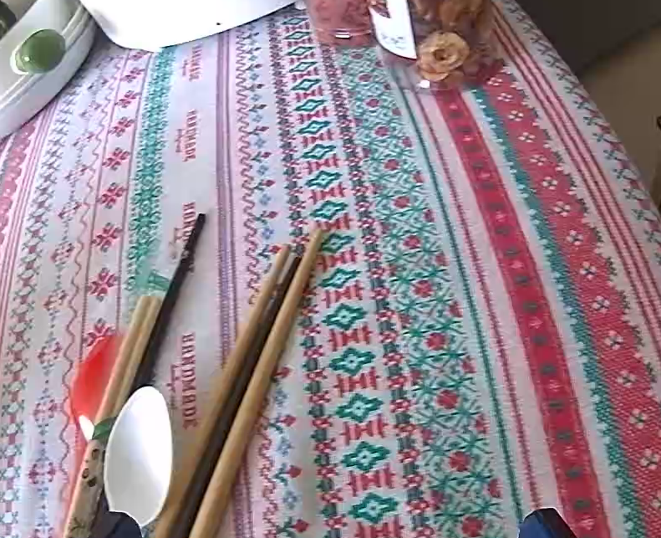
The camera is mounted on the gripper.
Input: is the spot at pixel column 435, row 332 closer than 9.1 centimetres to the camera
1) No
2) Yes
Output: 1
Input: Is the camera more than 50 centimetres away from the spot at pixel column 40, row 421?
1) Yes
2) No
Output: 2
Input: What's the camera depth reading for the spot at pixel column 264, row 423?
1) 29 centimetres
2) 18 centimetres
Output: 2
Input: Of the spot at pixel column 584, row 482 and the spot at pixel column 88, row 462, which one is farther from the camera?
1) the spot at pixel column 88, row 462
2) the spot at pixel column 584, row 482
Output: 1
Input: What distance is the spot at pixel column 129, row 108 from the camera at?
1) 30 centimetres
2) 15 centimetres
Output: 1
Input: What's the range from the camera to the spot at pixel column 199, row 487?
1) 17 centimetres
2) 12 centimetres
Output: 1
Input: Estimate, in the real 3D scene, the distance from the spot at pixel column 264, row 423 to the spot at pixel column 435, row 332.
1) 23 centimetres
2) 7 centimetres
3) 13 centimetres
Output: 2
